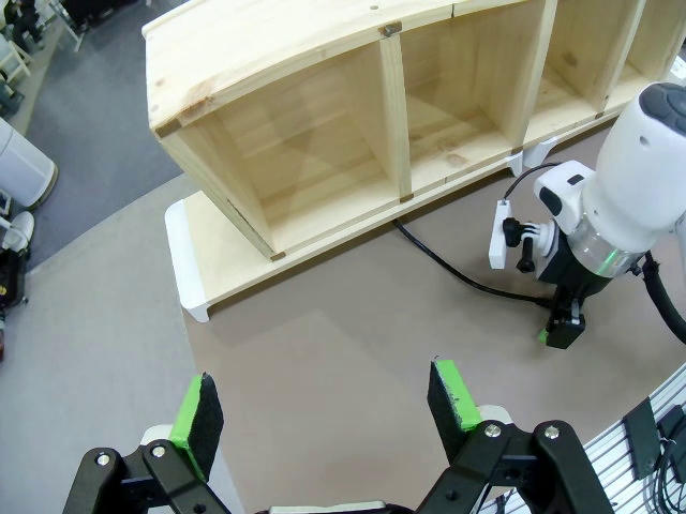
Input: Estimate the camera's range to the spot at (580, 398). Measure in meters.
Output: 0.431
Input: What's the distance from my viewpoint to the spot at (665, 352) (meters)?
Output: 0.419
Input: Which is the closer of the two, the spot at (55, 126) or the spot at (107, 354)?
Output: spot at (107, 354)
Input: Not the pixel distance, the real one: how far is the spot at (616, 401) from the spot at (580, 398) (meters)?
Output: 0.061
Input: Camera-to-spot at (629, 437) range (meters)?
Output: 0.398
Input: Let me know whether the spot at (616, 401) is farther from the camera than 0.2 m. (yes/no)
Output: yes
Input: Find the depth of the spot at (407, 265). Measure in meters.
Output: 0.549
